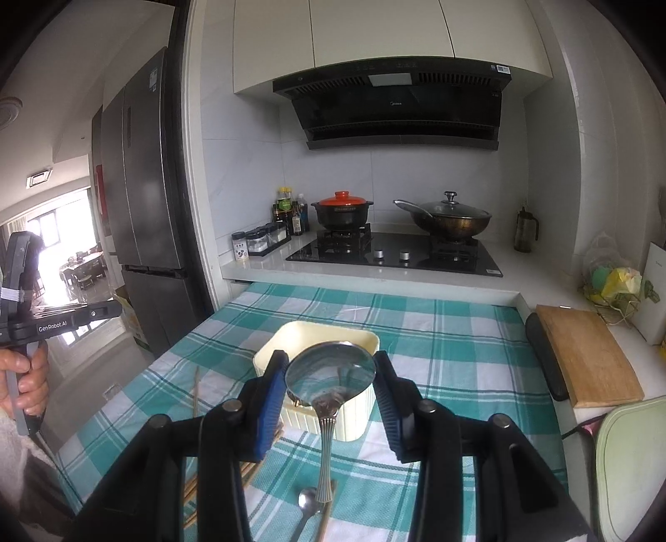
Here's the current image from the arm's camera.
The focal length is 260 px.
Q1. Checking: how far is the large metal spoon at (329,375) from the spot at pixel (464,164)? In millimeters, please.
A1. Roughly 1213 millimeters in a straight line.

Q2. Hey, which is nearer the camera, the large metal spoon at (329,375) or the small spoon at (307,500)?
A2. Going with the large metal spoon.

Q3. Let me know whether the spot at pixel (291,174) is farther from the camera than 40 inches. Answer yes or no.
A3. Yes

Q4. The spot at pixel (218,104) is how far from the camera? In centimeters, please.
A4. About 74.8 centimeters from the camera.

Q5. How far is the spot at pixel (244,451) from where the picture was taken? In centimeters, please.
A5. The camera is 6.5 centimeters from the spot at pixel (244,451).

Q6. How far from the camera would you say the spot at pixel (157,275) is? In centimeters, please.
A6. Somewhere near 107.6 centimeters.

